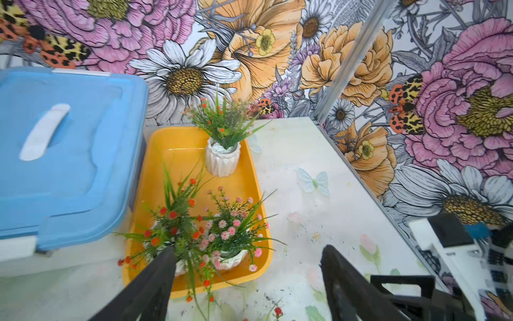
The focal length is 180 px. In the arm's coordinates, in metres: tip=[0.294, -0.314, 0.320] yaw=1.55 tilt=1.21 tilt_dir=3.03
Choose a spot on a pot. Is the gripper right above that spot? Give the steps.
Pot: at (221, 159)
Spot straight below the gripper: (215, 306)
Error right in the picture ~ -0.021 m, ignoring height (the point only appears right of the landing spot because of the viewpoint)
Error up in the picture ~ 0.268 m
Picture right, in the arm's axes = (cos(yaw), sin(yaw)) = (cos(1.55), sin(1.55)) = (0.021, 1.000)
Picture up, in the arm's axes = (-sin(yaw), cos(yaw)) = (-1.000, 0.021)
Move = error right * picture right + error up * picture up = -0.021 * (0.021, 1.000) + 0.268 * (-1.000, 0.021) = (-0.268, -0.015) m
Goal = tip + move = (0.294, -0.314) + (-0.268, -0.015) = (0.026, -0.329) m
Length of the move = sqrt((-0.268)**2 + (-0.015)**2) = 0.268 m
Lined up (within 0.02 m)? 0.268 >= 0.02, so no
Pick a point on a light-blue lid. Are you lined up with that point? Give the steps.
Light-blue lid: at (65, 192)
Spot straight below the gripper: (215, 306)
Error right in the picture ~ -0.205 m
Error up in the picture ~ 0.092 m
Picture right, in the arm's axes = (cos(yaw), sin(yaw)) = (cos(1.55), sin(1.55)) = (0.021, 1.000)
Picture up, in the arm's axes = (-sin(yaw), cos(yaw)) = (-1.000, 0.021)
Move = error right * picture right + error up * picture up = -0.205 * (0.021, 1.000) + 0.092 * (-1.000, 0.021) = (-0.096, -0.203) m
Goal = tip + move = (0.294, -0.314) + (-0.096, -0.203) = (0.198, -0.517) m
Length of the move = sqrt((-0.096)**2 + (-0.203)**2) = 0.225 m
Lined up (within 0.02 m)? 0.225 >= 0.02, so no
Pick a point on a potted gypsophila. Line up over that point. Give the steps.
Potted gypsophila: at (221, 119)
Spot straight below the gripper: (215, 306)
Error right in the picture ~ -0.033 m, ignoring height (the point only appears right of the landing spot because of the viewpoint)
Error up in the picture ~ 0.313 m
Picture right, in the arm's axes = (cos(yaw), sin(yaw)) = (cos(1.55), sin(1.55)) = (0.021, 1.000)
Picture up, in the arm's axes = (-sin(yaw), cos(yaw)) = (-1.000, 0.021)
Move = error right * picture right + error up * picture up = -0.033 * (0.021, 1.000) + 0.313 * (-1.000, 0.021) = (-0.314, -0.026) m
Goal = tip + move = (0.294, -0.314) + (-0.314, -0.026) = (-0.020, -0.340) m
Length of the move = sqrt((-0.314)**2 + (-0.026)**2) = 0.315 m
Lined up already (within 0.02 m)? 0.315 >= 0.02, so no
